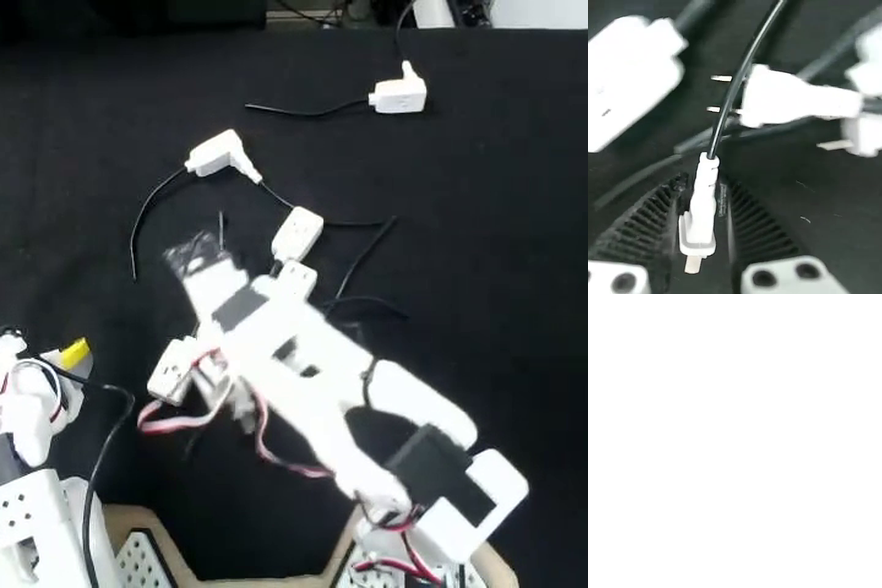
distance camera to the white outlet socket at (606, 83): 0.100 metres
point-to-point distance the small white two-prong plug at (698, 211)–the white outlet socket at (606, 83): 0.062 metres
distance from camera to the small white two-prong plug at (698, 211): 0.115 metres
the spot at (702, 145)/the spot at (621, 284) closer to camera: the spot at (621, 284)
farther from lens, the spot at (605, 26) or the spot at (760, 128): the spot at (760, 128)
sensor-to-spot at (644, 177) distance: 0.139 metres
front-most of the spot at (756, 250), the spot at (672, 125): the spot at (756, 250)
